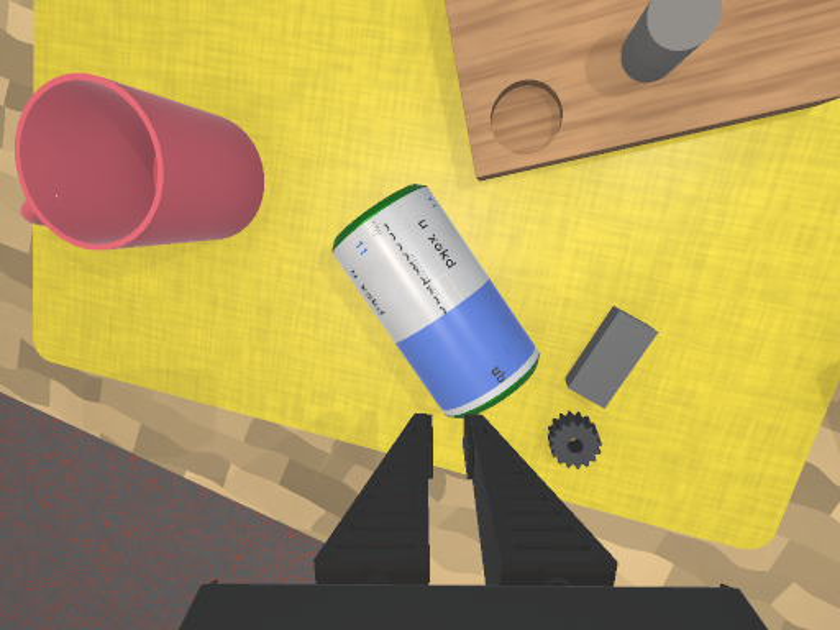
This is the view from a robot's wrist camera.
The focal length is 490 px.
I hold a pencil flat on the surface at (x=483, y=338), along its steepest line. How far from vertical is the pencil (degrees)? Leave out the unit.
60
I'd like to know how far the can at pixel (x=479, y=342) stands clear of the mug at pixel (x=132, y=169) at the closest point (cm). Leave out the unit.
7
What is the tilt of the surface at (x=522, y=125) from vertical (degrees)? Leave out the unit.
90
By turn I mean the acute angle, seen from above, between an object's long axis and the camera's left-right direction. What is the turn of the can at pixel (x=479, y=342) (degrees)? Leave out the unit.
55
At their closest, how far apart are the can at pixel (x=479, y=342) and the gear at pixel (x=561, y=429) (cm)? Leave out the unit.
5
